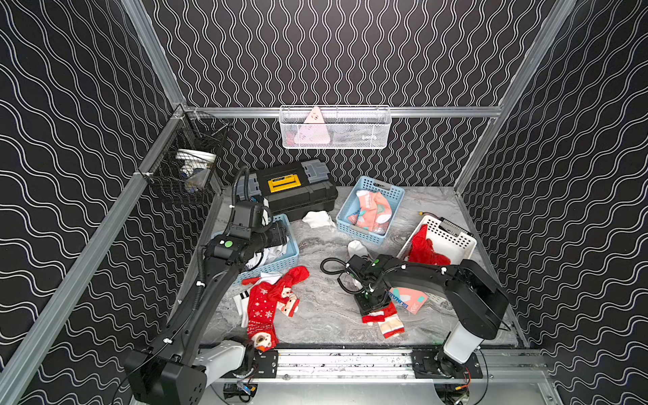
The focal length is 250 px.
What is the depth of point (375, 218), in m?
1.03
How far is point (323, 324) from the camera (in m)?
0.84
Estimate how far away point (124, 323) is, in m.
0.69
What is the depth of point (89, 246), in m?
0.57
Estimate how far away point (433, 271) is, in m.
0.54
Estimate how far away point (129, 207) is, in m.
0.66
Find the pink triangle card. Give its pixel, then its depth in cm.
(314, 131), 88.2 cm
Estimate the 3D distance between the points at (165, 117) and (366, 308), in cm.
92.9
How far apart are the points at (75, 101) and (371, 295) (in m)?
0.84
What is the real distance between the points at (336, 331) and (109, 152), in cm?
81.2
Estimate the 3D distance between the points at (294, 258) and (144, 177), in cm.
52.0
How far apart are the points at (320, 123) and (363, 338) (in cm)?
74.8
